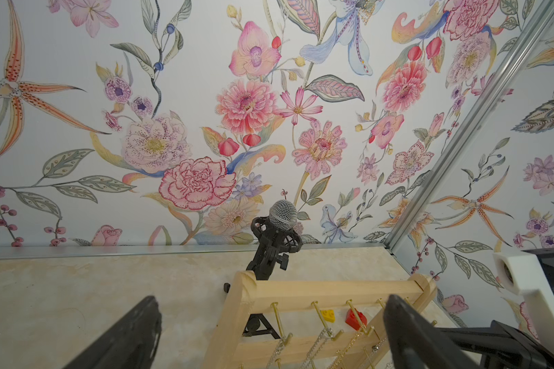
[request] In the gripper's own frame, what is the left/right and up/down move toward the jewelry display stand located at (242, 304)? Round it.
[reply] left 2 centimetres, down 7 centimetres
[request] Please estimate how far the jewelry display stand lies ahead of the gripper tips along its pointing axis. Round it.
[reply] 5 centimetres
